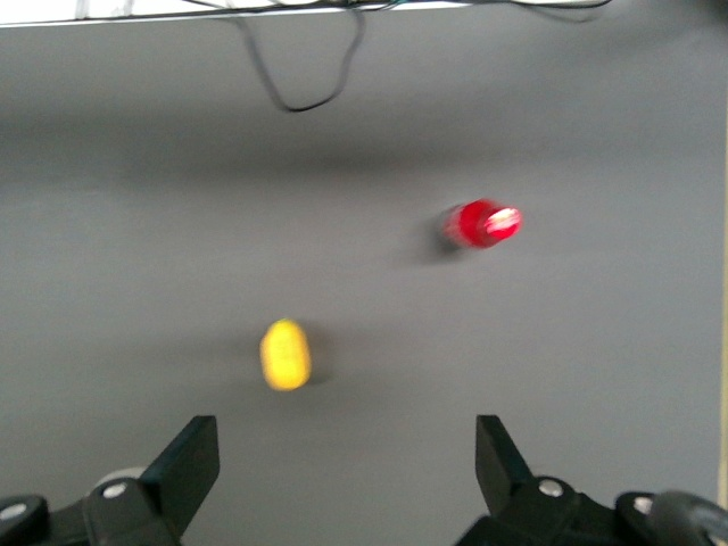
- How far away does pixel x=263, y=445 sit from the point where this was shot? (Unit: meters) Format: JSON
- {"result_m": 0.583}
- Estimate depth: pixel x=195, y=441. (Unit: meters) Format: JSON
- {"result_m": 0.123}
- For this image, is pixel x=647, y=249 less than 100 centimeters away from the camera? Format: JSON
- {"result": true}
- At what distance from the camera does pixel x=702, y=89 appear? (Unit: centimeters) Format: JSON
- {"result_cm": 55.2}
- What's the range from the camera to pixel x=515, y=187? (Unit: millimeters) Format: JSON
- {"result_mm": 557}
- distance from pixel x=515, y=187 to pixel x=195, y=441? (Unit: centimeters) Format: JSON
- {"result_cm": 51.9}
